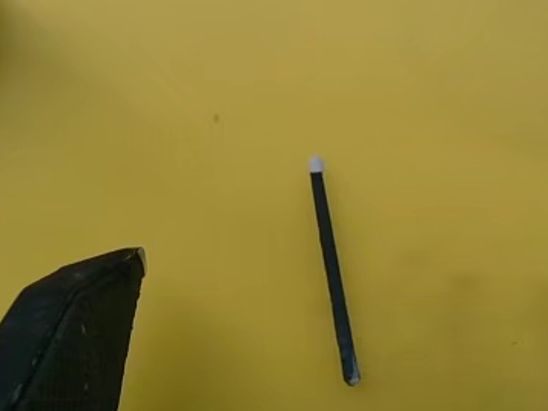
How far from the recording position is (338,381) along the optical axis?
10.2 centimetres

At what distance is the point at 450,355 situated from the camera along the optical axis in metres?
0.10

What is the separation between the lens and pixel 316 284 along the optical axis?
115 millimetres

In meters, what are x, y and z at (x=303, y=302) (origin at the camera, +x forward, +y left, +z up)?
(0.112, -0.006, -0.018)

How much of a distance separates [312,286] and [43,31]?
11.0 cm

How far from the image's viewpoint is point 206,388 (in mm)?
100

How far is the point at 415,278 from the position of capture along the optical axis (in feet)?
0.37

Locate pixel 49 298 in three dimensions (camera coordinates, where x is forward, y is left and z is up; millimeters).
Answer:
(75, 28, -11)

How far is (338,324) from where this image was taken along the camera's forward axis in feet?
0.36

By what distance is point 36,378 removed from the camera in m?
0.06

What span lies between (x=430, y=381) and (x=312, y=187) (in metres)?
0.05

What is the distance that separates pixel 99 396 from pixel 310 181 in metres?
0.07

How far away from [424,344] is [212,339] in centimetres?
3.7

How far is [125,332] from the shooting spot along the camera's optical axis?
0.297ft

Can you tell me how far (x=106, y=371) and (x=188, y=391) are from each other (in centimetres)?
1.9

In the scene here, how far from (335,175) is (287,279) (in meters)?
0.03

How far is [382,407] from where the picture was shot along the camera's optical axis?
9.9cm

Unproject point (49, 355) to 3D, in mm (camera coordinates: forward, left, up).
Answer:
(67, 25, -16)
